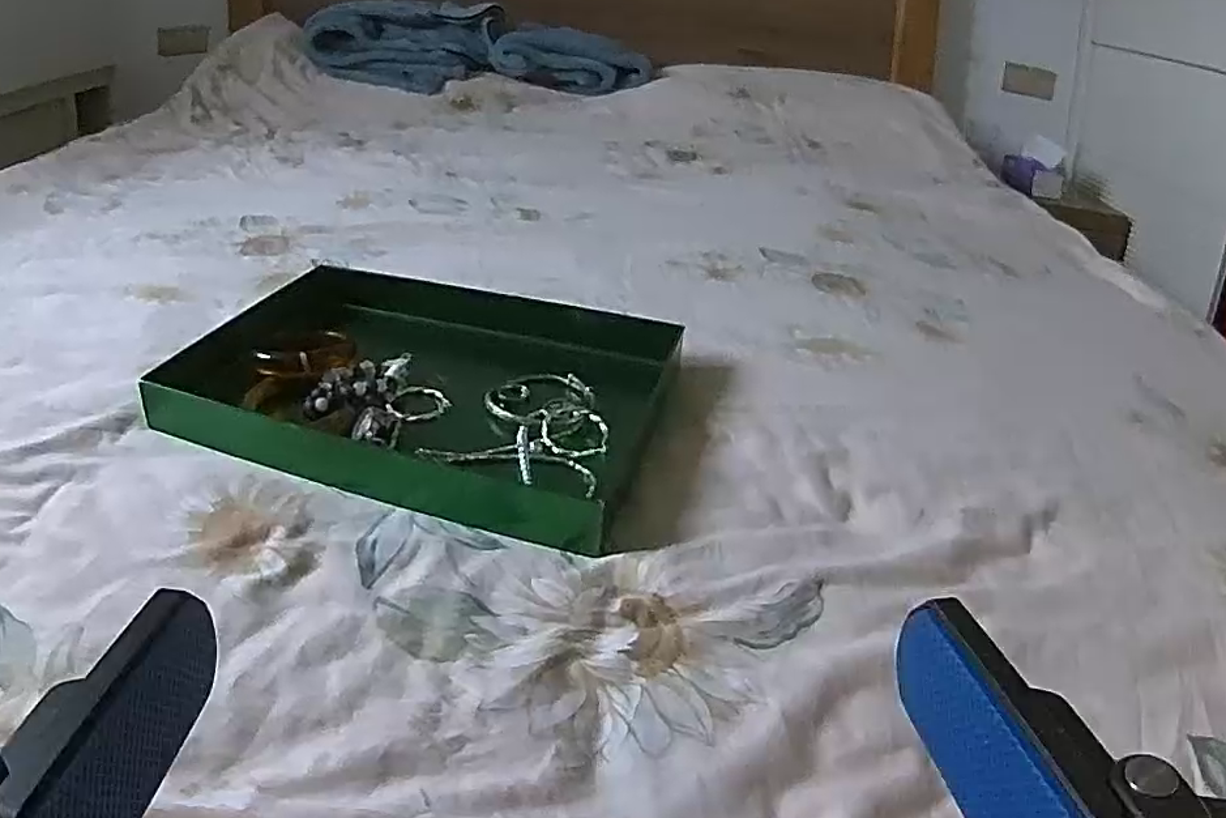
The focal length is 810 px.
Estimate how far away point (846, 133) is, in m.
1.447
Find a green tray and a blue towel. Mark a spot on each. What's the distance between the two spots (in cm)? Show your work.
Green tray: pixel (470, 340), depth ≈ 59.8 cm
Blue towel: pixel (556, 58), depth ≈ 161.4 cm
Difference across the image ≈ 62.4 cm
Depth difference = 161.4 − 59.8 = 101.6 cm
Total distance = √(difference across the image² + depth difference²) = √(62.4² + 101.6²) = 119.2 cm
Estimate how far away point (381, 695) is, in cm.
29.9
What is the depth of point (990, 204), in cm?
109.8
